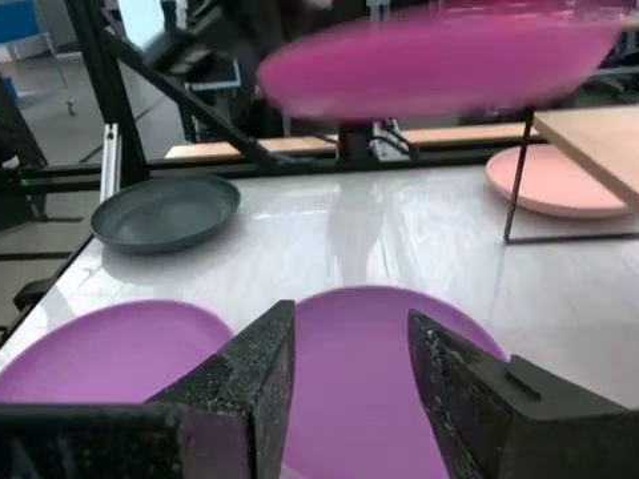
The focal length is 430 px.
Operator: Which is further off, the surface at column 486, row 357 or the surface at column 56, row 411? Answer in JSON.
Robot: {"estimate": "surface at column 486, row 357"}
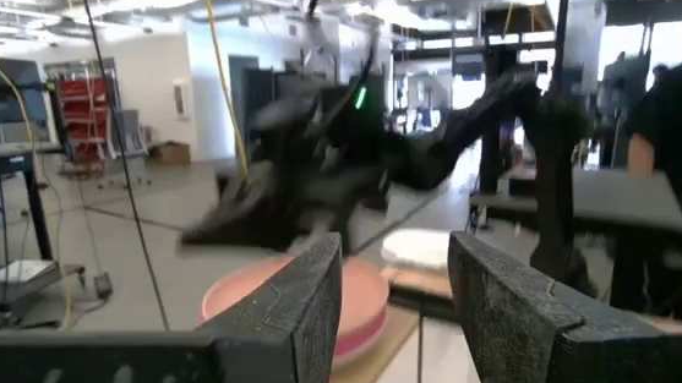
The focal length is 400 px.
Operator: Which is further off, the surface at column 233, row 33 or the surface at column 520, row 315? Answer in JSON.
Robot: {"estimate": "surface at column 233, row 33"}
